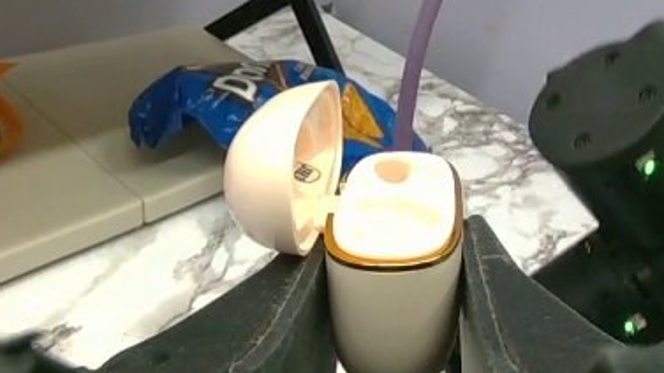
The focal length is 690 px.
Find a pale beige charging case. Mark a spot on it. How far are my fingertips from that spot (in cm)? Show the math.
Where the fingertips would meet: pixel (401, 230), depth ≈ 14.9 cm
Pale beige charging case: pixel (393, 222), depth ≈ 11.5 cm
Ahead = object depth - fingertip depth = 11.5 - 14.9 = -3.4 cm
Right of the fingertips ≈ 0.0 cm
Down from the fingertips ≈ -0.6 cm
Straight-line distance = √(ahead² + right² + down²) = √((-3.4)² + 0.0² + (-0.6)²) = 3.5 cm
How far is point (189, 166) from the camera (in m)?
0.57
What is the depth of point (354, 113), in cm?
64.0
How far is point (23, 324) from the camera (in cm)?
43.6
